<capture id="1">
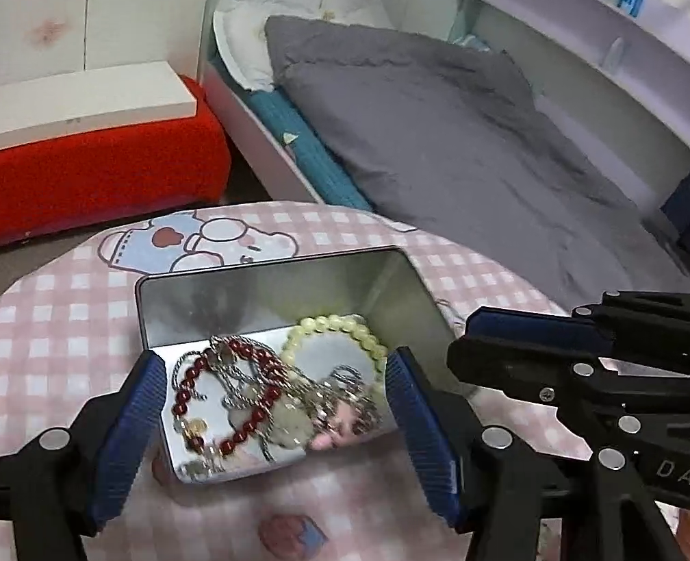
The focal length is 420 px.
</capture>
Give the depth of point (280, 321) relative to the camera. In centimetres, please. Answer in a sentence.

In camera coordinates, point (280, 321) has a depth of 24.4 centimetres.

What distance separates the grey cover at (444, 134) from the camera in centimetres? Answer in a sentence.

From the viewpoint of this photo, the grey cover at (444, 134) is 96.7 centimetres away.

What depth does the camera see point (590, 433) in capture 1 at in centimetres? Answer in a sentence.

In camera coordinates, point (590, 433) in capture 1 has a depth of 9.8 centimetres.

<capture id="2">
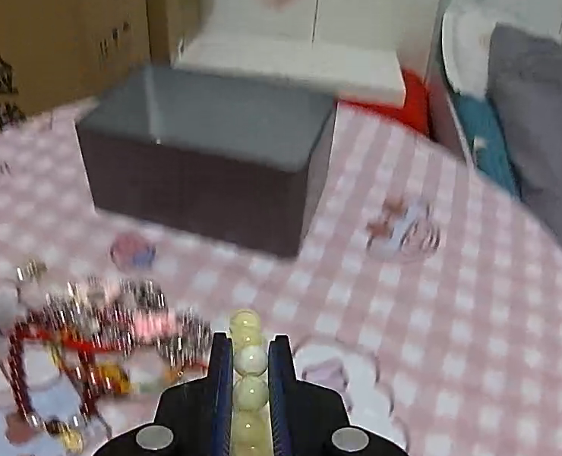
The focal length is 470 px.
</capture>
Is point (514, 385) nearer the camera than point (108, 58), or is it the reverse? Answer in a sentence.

From the camera's viewpoint, the closer of point (514, 385) and point (108, 58) is point (514, 385).

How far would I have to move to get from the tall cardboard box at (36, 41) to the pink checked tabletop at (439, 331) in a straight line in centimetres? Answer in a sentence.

The tall cardboard box at (36, 41) and the pink checked tabletop at (439, 331) sit about 85.2 centimetres from each other.

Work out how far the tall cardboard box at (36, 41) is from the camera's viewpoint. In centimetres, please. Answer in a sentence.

The range from the camera to the tall cardboard box at (36, 41) is 75.4 centimetres.

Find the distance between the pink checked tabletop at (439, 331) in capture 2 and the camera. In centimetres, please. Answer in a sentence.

Looking through the camera, the pink checked tabletop at (439, 331) in capture 2 is about 24.5 centimetres away.

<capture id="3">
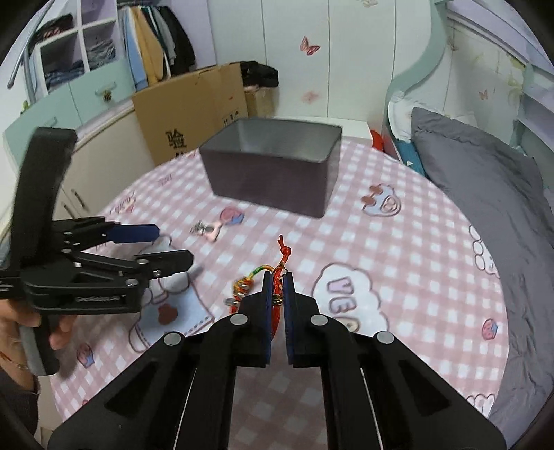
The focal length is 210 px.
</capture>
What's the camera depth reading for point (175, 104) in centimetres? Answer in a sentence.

The depth of point (175, 104) is 68.7 centimetres.

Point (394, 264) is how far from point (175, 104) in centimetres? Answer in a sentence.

A straight line from point (175, 104) to point (394, 264) would be 89.4 centimetres long.

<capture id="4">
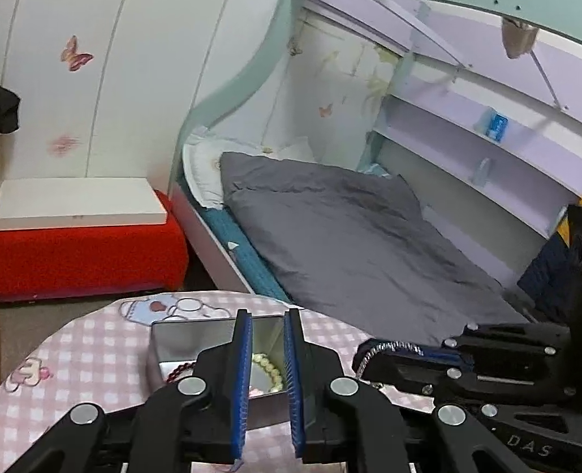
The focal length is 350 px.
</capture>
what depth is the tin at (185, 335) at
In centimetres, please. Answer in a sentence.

The tin at (185, 335) lies at roughly 31.7 centimetres from the camera.

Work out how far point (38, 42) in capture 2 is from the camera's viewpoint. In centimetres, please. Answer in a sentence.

Relative to the camera, point (38, 42) in capture 2 sits at a depth of 75.6 centimetres.

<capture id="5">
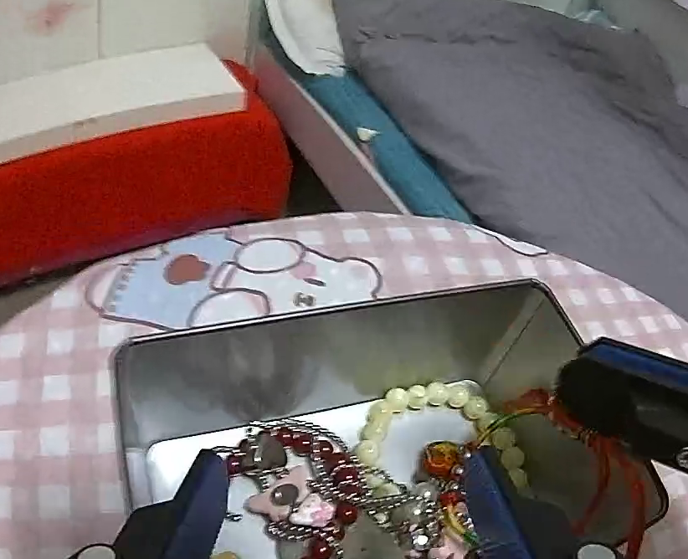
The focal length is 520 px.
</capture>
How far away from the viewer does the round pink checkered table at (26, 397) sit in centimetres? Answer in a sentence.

The camera sees the round pink checkered table at (26, 397) at a depth of 17.5 centimetres.

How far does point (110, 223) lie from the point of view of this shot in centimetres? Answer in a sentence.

The distance between the lens and point (110, 223) is 99.7 centimetres.

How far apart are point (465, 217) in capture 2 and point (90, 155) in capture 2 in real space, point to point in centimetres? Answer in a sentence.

As the crow flies, point (465, 217) in capture 2 to point (90, 155) in capture 2 is 25.4 centimetres.

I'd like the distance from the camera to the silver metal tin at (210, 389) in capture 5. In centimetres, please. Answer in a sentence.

The camera is separated from the silver metal tin at (210, 389) in capture 5 by 15.7 centimetres.

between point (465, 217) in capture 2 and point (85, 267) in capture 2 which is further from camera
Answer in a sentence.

Of point (465, 217) in capture 2 and point (85, 267) in capture 2, the more distant from the viewpoint is point (465, 217) in capture 2.

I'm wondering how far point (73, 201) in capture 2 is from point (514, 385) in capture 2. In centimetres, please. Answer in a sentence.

distance from point (514, 385) in capture 2 to point (73, 201) in capture 2 is roughly 29.9 centimetres

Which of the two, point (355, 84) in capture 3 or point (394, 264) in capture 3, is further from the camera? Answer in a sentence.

Comparing how far point (355, 84) in capture 3 and point (394, 264) in capture 3 are from the camera, the farther is point (355, 84) in capture 3.

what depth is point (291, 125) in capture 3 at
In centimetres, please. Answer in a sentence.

Point (291, 125) in capture 3 lies at roughly 24.7 centimetres from the camera.

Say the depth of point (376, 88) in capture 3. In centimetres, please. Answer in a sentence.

Point (376, 88) in capture 3 lies at roughly 100.5 centimetres from the camera.

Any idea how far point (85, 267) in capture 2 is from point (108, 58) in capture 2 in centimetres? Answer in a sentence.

Point (108, 58) in capture 2 lies at a distance from point (85, 267) in capture 2 of about 75.4 centimetres.

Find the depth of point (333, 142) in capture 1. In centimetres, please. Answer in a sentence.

Point (333, 142) in capture 1 lies at roughly 89.0 centimetres from the camera.

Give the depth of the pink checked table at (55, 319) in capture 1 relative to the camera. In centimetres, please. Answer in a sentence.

The camera is separated from the pink checked table at (55, 319) in capture 1 by 20.3 centimetres.

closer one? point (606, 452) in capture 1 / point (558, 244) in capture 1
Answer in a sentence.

Between point (558, 244) in capture 1 and point (606, 452) in capture 1, the nearer to the camera turns out to be point (606, 452) in capture 1.

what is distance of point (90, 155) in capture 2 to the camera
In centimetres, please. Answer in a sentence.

Point (90, 155) in capture 2 lies at roughly 26.4 centimetres from the camera.

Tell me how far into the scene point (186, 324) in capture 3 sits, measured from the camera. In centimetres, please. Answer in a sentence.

The photo places point (186, 324) in capture 3 at a depth of 15.0 centimetres.

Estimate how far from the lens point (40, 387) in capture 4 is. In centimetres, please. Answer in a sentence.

The range from the camera to point (40, 387) in capture 4 is 23.8 centimetres.

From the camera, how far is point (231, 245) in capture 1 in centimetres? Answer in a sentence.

The z-distance from the camera to point (231, 245) in capture 1 is 27.8 centimetres.

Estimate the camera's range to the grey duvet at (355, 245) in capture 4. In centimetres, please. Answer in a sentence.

Looking through the camera, the grey duvet at (355, 245) in capture 4 is about 118.7 centimetres away.

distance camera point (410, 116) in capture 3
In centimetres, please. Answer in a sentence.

The photo places point (410, 116) in capture 3 at a depth of 90.4 centimetres.

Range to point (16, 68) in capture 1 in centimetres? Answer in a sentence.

Relative to the camera, point (16, 68) in capture 1 sits at a depth of 80.9 centimetres.

